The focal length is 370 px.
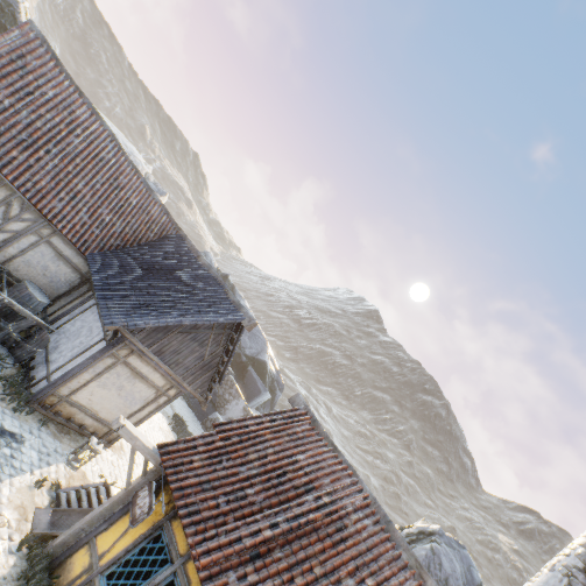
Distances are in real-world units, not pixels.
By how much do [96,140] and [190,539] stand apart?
1306cm

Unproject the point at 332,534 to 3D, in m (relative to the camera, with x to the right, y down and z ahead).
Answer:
(0.77, 4.67, 6.82)

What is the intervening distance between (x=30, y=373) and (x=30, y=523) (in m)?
4.71

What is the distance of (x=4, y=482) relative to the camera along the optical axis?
7.77 meters

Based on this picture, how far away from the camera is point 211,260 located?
113ft

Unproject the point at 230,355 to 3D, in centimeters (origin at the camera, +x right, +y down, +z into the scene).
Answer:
(-204, 212, 1232)

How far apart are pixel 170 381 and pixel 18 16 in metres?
29.5

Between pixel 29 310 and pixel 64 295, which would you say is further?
pixel 64 295

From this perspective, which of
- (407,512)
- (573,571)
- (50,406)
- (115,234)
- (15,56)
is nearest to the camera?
(573,571)

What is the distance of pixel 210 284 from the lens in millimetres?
13183

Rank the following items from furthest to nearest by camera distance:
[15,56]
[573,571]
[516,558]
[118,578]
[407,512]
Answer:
[516,558], [407,512], [15,56], [118,578], [573,571]

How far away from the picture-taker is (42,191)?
1186 centimetres

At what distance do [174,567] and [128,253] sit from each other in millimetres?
10619

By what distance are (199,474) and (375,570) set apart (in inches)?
148

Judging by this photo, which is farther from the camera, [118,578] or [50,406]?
[50,406]

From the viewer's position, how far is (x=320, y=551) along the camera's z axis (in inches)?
256

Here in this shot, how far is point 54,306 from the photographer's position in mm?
13270

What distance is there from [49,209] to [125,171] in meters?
3.53

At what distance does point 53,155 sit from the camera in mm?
12348

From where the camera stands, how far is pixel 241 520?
6689 mm

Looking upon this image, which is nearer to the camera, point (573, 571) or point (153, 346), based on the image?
point (573, 571)

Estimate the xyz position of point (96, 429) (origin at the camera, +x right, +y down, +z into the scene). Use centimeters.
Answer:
(-599, 422, 1155)

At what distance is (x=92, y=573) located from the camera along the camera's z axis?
6.64m
